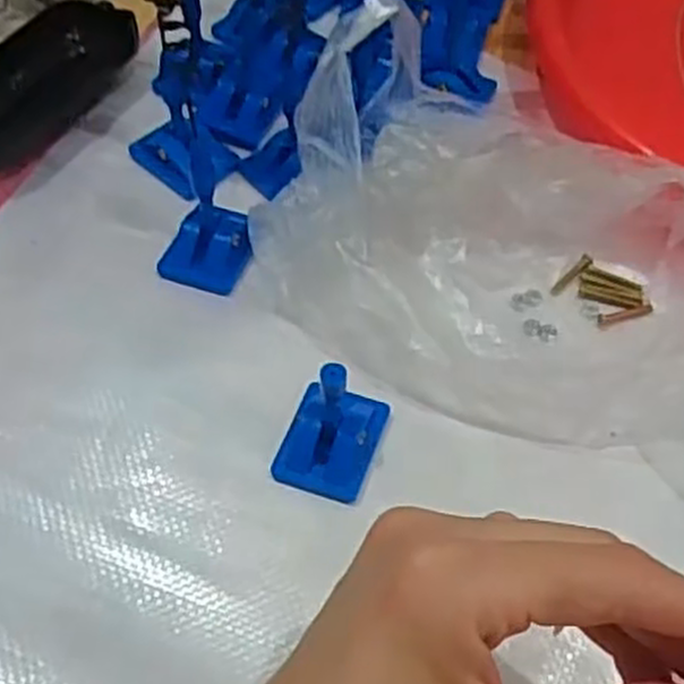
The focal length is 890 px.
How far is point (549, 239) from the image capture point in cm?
40.4

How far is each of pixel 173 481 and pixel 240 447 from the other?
0.028 m

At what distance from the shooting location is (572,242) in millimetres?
403

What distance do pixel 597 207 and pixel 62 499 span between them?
10.00 inches

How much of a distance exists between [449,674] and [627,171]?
265mm

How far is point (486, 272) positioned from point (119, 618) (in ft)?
0.682

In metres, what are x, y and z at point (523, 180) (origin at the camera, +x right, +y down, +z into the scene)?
(0.075, -0.067, 0.368)

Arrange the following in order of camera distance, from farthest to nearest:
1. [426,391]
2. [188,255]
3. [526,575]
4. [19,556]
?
[188,255]
[426,391]
[19,556]
[526,575]

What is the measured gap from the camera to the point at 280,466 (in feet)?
1.100

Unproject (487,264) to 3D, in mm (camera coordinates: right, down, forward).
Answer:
(65, -35, 397)

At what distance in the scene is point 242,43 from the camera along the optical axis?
0.468 meters

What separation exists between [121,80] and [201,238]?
0.130m

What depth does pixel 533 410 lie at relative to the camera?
34.8 centimetres

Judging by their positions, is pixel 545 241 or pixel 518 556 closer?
pixel 518 556

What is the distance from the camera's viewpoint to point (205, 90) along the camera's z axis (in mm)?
447

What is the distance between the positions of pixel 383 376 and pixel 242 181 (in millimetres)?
131

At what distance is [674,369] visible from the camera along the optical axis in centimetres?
34.9

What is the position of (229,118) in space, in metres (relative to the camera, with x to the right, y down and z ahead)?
(-0.054, -0.108, 0.441)

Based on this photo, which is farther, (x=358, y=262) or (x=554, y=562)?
(x=358, y=262)

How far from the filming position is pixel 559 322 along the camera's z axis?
0.381 meters

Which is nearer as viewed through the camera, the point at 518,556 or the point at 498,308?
the point at 518,556

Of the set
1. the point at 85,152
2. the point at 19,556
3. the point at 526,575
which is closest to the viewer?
the point at 526,575

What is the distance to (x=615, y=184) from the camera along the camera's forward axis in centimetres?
38.7
